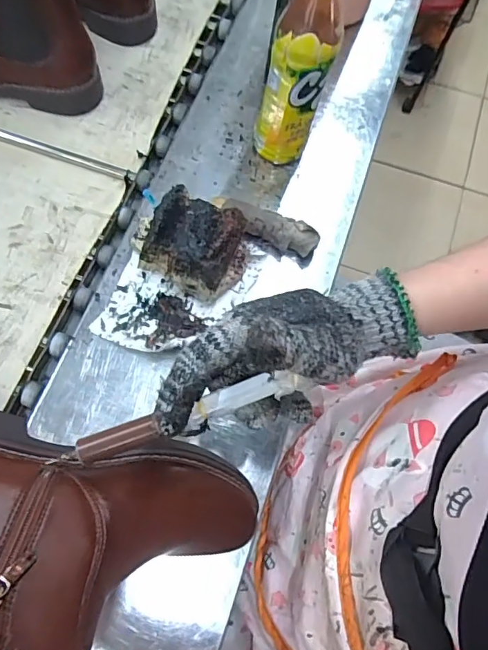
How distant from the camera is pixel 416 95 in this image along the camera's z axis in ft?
5.236

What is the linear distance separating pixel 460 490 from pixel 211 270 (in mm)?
263

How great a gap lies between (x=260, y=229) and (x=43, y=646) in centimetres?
40.4

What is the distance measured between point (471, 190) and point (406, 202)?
202mm

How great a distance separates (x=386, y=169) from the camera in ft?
4.899

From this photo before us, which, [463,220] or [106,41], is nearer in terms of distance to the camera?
[106,41]

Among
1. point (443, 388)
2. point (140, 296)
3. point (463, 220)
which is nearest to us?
point (443, 388)

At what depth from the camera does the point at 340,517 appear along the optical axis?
1.149ft

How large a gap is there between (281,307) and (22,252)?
36.7 cm

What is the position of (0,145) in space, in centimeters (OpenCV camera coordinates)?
(-30.6, -22.5, 58.1)

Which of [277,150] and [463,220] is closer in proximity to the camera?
[277,150]

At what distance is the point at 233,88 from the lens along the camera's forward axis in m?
0.609

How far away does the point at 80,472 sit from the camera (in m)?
0.314

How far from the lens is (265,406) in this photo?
31.7 cm

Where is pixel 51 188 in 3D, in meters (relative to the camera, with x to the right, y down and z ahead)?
(-0.232, -0.165, 0.562)

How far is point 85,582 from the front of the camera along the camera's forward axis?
0.841ft

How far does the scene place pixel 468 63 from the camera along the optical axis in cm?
182.6

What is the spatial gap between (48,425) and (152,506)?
0.539 ft

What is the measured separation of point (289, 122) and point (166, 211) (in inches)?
7.01

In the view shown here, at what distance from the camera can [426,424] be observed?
0.337 meters

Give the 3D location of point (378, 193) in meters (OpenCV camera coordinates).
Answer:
(0.404, -0.401, 1.493)

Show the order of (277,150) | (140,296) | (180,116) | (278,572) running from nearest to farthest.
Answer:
(278,572) < (140,296) < (277,150) < (180,116)

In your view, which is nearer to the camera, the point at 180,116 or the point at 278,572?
the point at 278,572
